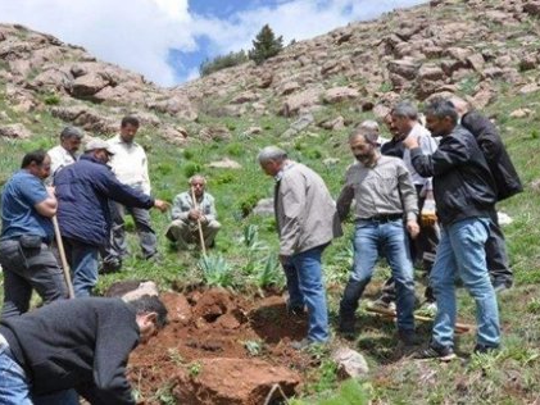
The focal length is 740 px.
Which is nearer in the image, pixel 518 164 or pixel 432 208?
pixel 432 208

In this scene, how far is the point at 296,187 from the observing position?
577cm

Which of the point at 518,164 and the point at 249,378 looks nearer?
the point at 249,378

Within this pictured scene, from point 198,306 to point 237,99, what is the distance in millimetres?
23102

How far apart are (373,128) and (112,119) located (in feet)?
47.0

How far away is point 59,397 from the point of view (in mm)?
3875

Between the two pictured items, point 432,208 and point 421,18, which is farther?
point 421,18

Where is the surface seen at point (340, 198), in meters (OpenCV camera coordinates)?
(0.60, -0.04, 6.22)

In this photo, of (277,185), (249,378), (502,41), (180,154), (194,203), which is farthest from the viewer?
(502,41)

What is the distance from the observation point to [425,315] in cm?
634

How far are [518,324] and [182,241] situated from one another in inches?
188

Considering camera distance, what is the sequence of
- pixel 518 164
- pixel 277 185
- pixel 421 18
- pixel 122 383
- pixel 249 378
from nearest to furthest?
pixel 122 383
pixel 249 378
pixel 277 185
pixel 518 164
pixel 421 18

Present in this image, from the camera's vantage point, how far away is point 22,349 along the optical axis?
3.50m

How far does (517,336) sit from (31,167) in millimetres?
3899

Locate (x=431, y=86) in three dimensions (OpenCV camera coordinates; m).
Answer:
(5.20, -3.73, 23.70)

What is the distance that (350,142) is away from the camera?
5914 millimetres

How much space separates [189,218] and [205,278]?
6.70 feet

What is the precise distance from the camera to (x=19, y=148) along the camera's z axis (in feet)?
52.6

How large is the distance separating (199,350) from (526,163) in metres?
8.74

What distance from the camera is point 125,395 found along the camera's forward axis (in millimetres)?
3629

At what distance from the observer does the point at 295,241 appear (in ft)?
18.8

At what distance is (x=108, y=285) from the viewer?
7328 millimetres

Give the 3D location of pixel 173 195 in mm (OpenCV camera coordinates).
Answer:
(-1749, -128, 13398)
